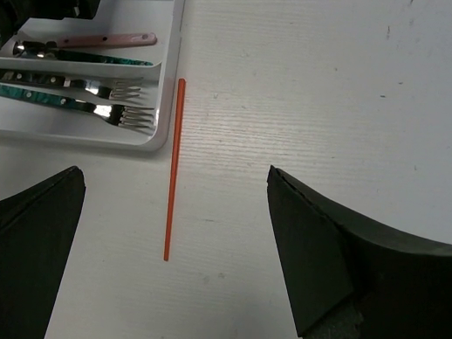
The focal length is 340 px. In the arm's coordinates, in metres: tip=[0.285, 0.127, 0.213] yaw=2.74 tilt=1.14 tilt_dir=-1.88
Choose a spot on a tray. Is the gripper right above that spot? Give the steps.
Tray: at (141, 2)
Going straight down, the gripper lands at: (220, 203)
Offset right in the picture: about -0.088 m
Offset up in the picture: about 0.229 m
Picture right, in the arm's axes = (cos(yaw), sin(yaw)) = (cos(2.74), sin(2.74)) = (-0.920, 0.391)
Picture up, in the arm's axes = (-sin(yaw), cos(yaw)) = (-0.391, -0.920)
Move = offset right * picture right + offset up * picture up = -0.088 * (-0.920, 0.391) + 0.229 * (-0.391, -0.920) = (-0.009, -0.245) m
Goal = tip + move = (0.285, 0.127) + (-0.009, -0.245) = (0.276, -0.118) m
Distance to move = sqrt((-0.009)^2 + (-0.245)^2) = 0.245 m
Lined up (within 0.02 m)? 0.245 >= 0.02, so no
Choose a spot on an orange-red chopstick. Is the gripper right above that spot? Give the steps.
Orange-red chopstick: at (182, 80)
Going straight down, the gripper lands at: (220, 203)
Offset right in the picture: about -0.039 m
Offset up in the picture: about 0.129 m
Picture right, in the arm's axes = (cos(yaw), sin(yaw)) = (cos(2.74), sin(2.74)) = (-0.920, 0.391)
Picture up, in the arm's axes = (-sin(yaw), cos(yaw)) = (-0.391, -0.920)
Move = offset right * picture right + offset up * picture up = -0.039 * (-0.920, 0.391) + 0.129 * (-0.391, -0.920) = (-0.015, -0.134) m
Goal = tip + move = (0.285, 0.127) + (-0.015, -0.134) = (0.270, -0.007) m
Distance to move = sqrt((-0.015)^2 + (-0.134)^2) = 0.135 m
Lined up (within 0.02 m)? 0.135 >= 0.02, so no
